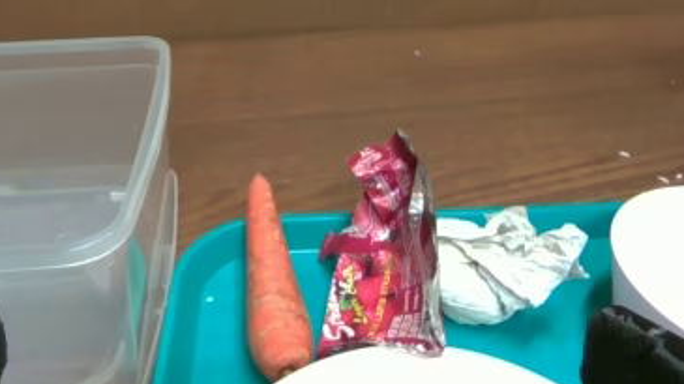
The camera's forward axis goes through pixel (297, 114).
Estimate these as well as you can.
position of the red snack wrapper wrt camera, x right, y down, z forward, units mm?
[43, 88, 295]
